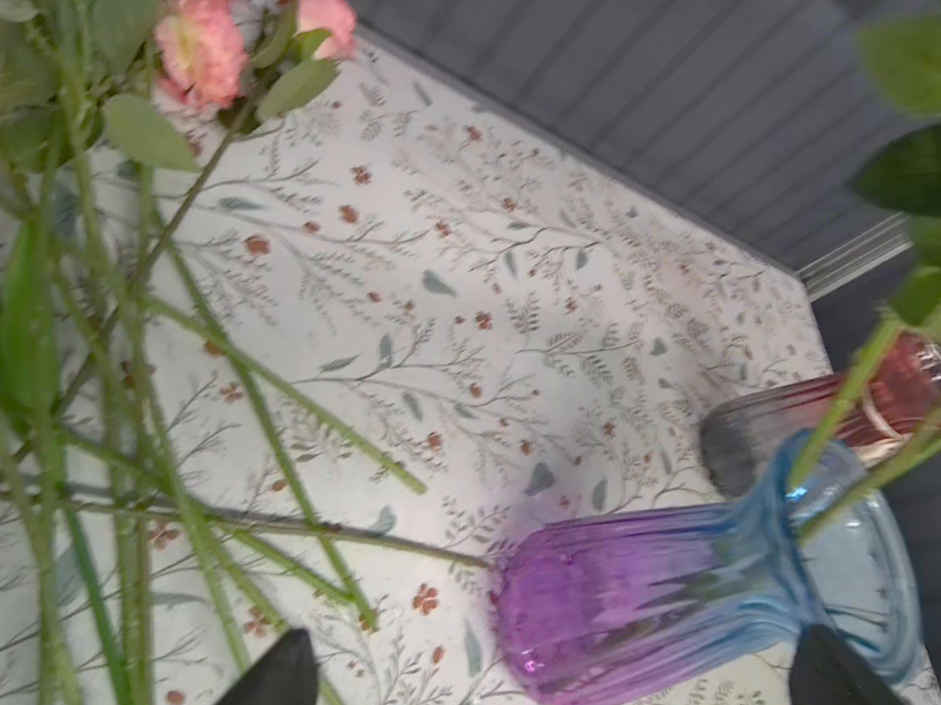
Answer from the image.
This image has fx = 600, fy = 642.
Ranked by vertical place in the image, with rank 1 nearest the top edge, which of the green stem at (x=882, y=338) or the vase at (x=639, y=597) has the lower-numbered rank?
The green stem
If someone named the wrong side of the vase at (x=639, y=597) for the green stem at (x=882, y=338) from the camera's view, which side would the error say: right or left?
Left
If the green stem at (x=882, y=338) stays put and the vase at (x=639, y=597) is nudged so they separate, which way is the vase at (x=639, y=597) nudged, left or right, as the camera sees it?
Left
